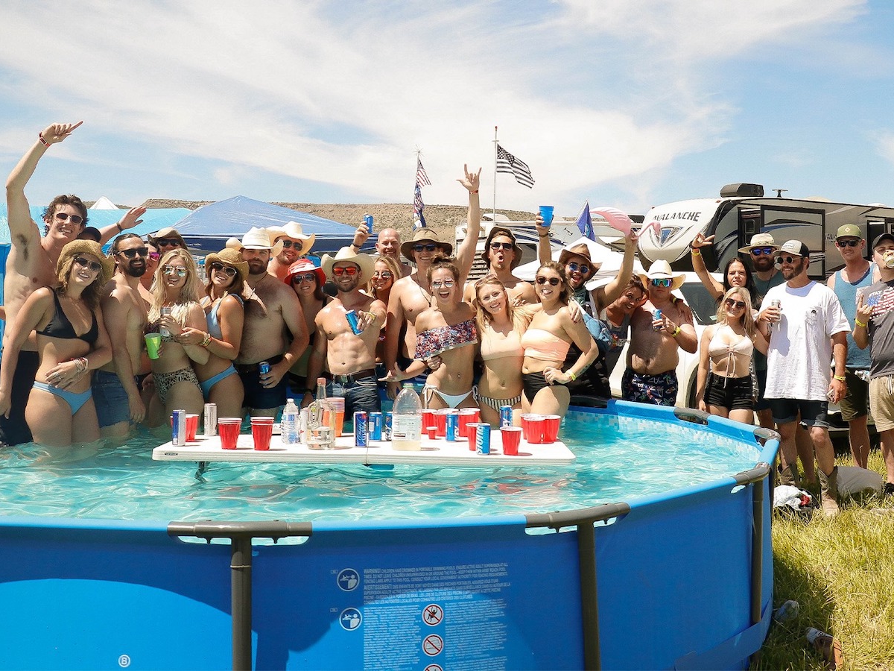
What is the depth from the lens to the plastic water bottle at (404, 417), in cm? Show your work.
Edge pixels: (407, 384), (405, 450)
True size across the line of sight ≈ 37.8 cm
Size in the image = sqrt((407 - 405)^2 + (450 - 384)^2) = 66 px
Focal length ≈ 790 px
Distance = focal length * true size / size in the image = 790 * 37.8 / 66 = 452.5 cm
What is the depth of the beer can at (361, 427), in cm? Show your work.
Edge pixels: (361, 411), (360, 447)
True size across the line of sight ≈ 21.2 cm
Size in the image = sqrt((361 - 360)^2 + (447 - 411)^2) = 36 px
Distance = focal length * true size / size in the image = 790 * 21.2 / 36 = 465.2 cm
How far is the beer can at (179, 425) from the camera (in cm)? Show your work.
Edge pixels: (178, 409), (178, 445)
True size across the line of sight ≈ 20.8 cm
Size in the image = 445 - 409 = 36 px
Distance = focal length * true size / size in the image = 790 * 20.8 / 36 = 456.4 cm
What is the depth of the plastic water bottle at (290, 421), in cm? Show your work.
Edge pixels: (290, 398), (290, 444)
True size across the line of sight ≈ 26.8 cm
Size in the image = 444 - 398 = 46 px
Distance = focal length * true size / size in the image = 790 * 26.8 / 46 = 460.3 cm
